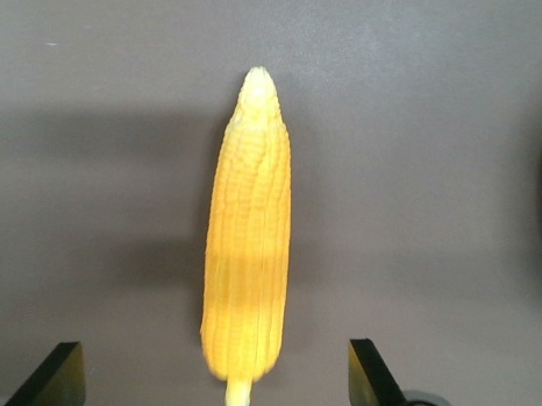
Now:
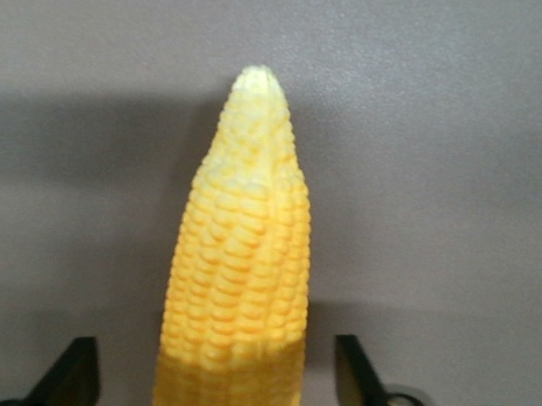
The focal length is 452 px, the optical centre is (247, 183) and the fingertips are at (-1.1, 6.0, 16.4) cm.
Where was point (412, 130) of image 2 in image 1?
[351, 100]
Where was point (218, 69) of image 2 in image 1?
[235, 69]
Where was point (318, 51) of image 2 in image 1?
[293, 55]
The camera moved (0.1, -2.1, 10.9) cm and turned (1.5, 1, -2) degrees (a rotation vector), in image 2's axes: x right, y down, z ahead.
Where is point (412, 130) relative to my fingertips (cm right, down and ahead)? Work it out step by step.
Match in image 1: (351, 100)
Lens distortion: small
With the camera's turn undone = (351, 100) rotated by (-1.5, -1, 2) degrees = (345, 116)
Disparity in x = 345 - 412 = -67 px
Pixels from centre = 345 - 247 = 98 px
Depth = (focal length · move right - pixels from centre · move ahead) / disparity = (452 · 0.1 - 98 · 10.9) / (-67) = (45.2 - 1068.2) / (-67) = -1023 / (-67) = 15.3 cm
Right of the camera = (x - centre x) · depth / focal length = (412 - 247) · 15.3 / 452 = 5.6 cm
Down from the camera = (y - centre y) · depth / focal length = (130 - 183) · 15.3 / 452 = -1.8 cm
From the fingertips = (right, down, depth) - fingertips = (5.6, -1.8, 15.3) - (-1.1, 6.0, 16.4) = (6.7, -7.8, -1.1) cm
Between the fingers? no
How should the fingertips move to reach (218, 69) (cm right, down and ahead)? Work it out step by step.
Match in image 1: (235, 69)
Lens distortion: small, but the shift is too small to rely on once the turn is undone
Estimated depth ≈ 14.9 cm
Right of the camera = (x - centre x) · depth / focal length = (218 - 247) · 14.9 / 452 = -1.0 cm
Down from the camera = (y - centre y) · depth / focal length = (69 - 183) · 14.9 / 452 = -3.8 cm
From the fingertips = (right, down, depth) - fingertips = (-1.0, -3.8, 14.9) - (-1.1, 6.0, 16.4) = (0.1, -9.8, -1.5) cm
Between the fingers? no
